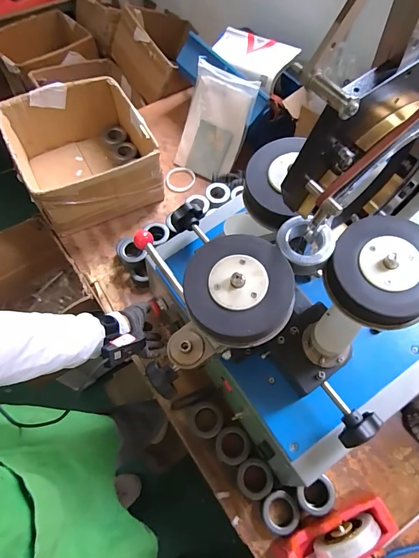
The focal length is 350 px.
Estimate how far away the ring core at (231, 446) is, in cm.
71.4
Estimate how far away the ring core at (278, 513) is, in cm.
65.9
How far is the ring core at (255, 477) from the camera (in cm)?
68.7
